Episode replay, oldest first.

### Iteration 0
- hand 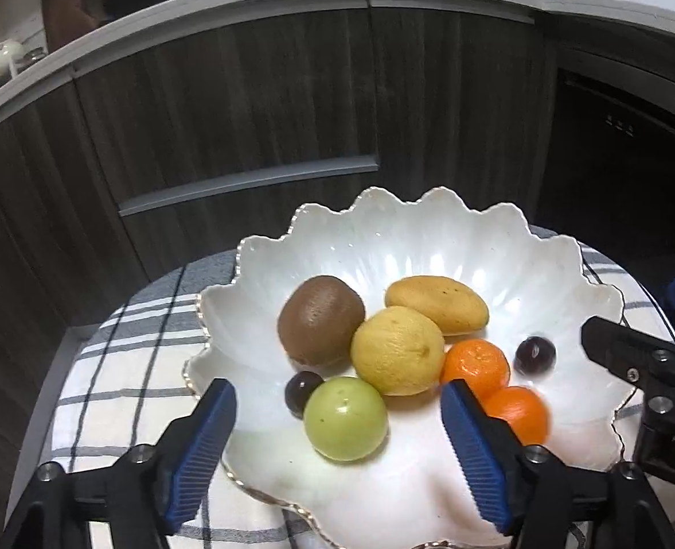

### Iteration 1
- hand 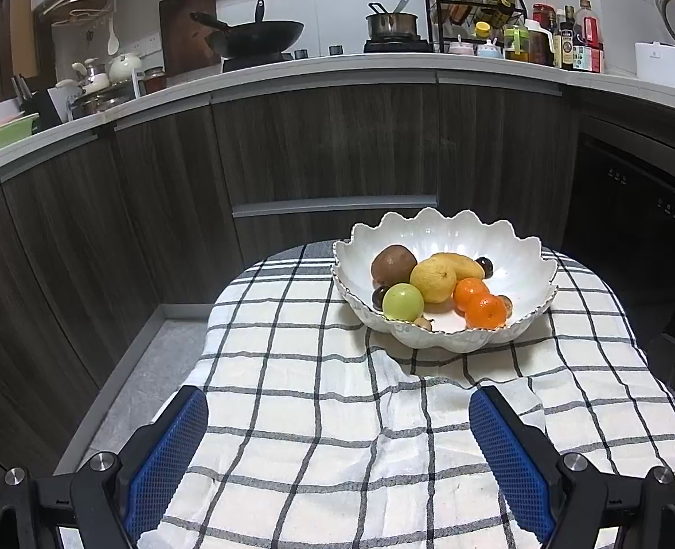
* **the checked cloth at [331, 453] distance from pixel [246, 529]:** 3.9 inches.
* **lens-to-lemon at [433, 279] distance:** 15.7 inches.
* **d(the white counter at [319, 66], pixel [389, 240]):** 20.8 inches.
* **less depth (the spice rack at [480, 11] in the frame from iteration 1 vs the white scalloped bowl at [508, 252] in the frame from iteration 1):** The white scalloped bowl.
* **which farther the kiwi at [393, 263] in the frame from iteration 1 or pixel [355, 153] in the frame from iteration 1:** Pixel [355, 153] in the frame from iteration 1.
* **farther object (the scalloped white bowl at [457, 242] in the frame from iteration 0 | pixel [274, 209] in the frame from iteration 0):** Pixel [274, 209] in the frame from iteration 0.
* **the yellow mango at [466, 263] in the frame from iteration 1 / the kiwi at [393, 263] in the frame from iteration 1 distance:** 3.9 inches.
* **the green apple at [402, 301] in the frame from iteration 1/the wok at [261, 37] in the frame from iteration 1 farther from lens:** The wok.
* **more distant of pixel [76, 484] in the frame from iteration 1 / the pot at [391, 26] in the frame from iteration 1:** The pot at [391, 26] in the frame from iteration 1.
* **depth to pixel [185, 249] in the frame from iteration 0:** 30.8 inches.
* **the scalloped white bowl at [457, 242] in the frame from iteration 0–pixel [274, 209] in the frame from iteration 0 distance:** 20.6 inches.
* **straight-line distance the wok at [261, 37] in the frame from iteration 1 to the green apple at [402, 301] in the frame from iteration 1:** 37.9 inches.
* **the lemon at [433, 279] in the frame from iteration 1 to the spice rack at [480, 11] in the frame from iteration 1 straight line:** 46.2 inches.
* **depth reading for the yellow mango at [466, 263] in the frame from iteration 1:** 17.6 inches.
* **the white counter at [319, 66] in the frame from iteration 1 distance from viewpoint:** 29.7 inches.
